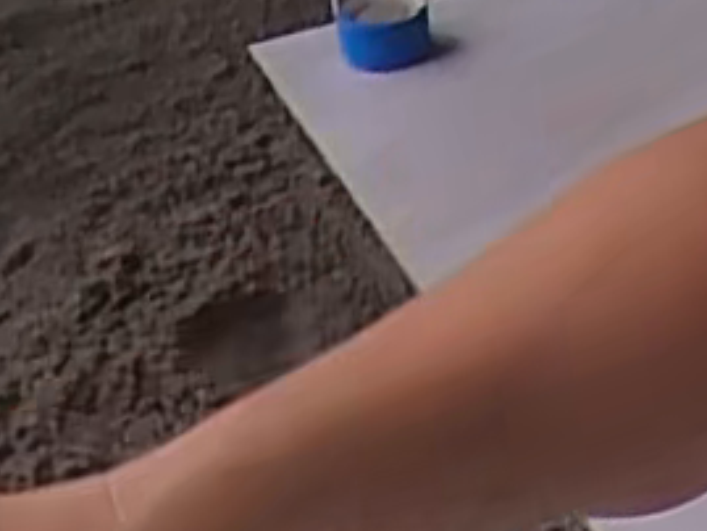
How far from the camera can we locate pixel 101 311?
0.974 meters

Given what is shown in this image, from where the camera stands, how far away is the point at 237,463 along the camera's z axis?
34.7 cm

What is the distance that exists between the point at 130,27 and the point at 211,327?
1.480ft

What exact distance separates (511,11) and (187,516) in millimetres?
1003

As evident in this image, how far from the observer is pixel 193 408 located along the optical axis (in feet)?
2.989

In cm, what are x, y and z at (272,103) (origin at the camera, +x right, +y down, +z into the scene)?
(-6.4, -12.8, 118.8)

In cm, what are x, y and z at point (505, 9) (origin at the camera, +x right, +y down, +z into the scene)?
(13.0, -21.9, 129.1)

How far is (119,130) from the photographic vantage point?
1193 millimetres

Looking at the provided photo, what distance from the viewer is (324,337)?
3.261ft

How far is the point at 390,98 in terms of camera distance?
117.2 centimetres

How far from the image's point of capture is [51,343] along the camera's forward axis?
955 mm

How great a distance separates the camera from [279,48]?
1.261 metres

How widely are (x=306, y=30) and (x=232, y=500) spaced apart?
0.970 meters

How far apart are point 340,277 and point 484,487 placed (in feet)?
2.133

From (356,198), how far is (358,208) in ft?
0.048

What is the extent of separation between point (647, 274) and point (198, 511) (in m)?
0.133

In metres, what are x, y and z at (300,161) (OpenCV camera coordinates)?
(-0.039, -0.077, 1.113)

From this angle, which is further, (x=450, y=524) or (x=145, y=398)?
(x=145, y=398)

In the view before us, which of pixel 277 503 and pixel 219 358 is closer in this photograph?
pixel 277 503

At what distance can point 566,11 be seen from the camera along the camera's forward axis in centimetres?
130.5
